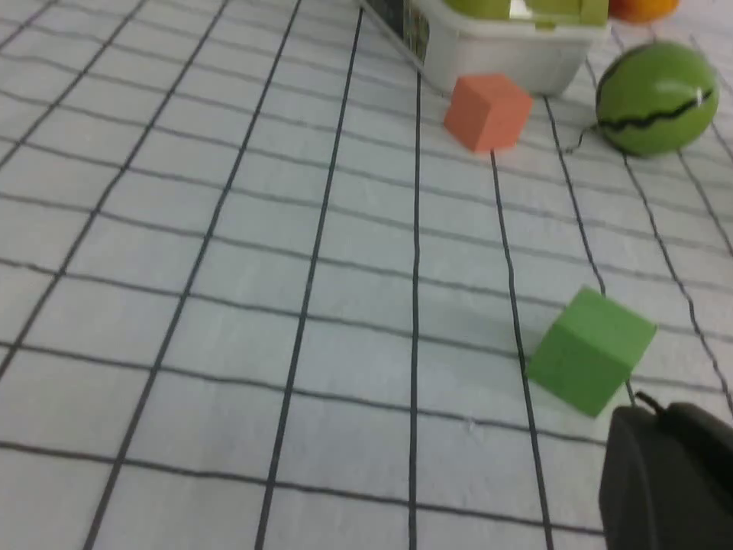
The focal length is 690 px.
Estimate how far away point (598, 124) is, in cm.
48.8
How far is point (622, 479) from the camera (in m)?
0.106
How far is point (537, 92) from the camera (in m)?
0.493
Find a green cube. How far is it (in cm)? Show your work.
Position in the image: (598, 338)
Endpoints: (560, 397), (620, 305)
Size in pixels = sqrt((620 - 560)^2 + (397 - 305)^2) = 110 px
Real size ≈ 4.5 cm
Depth = focal length * real size / size in pixels = 690 * 4.5 / 110 = 28.2 cm
